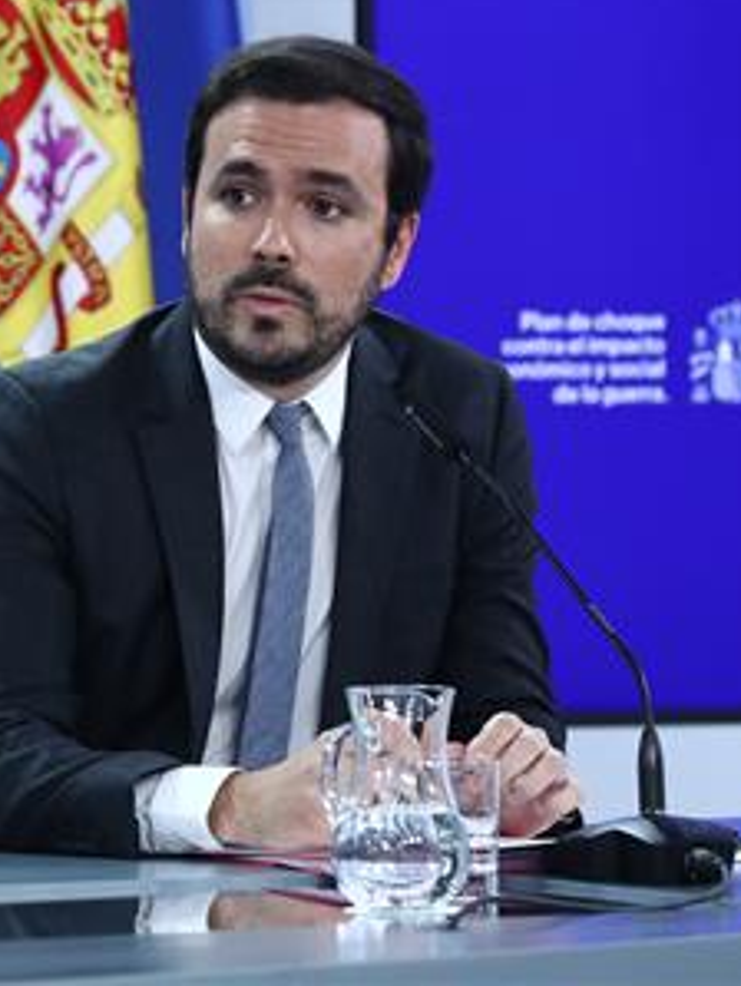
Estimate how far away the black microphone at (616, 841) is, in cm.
381.6
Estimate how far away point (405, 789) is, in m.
3.479
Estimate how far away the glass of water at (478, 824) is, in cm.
390.8
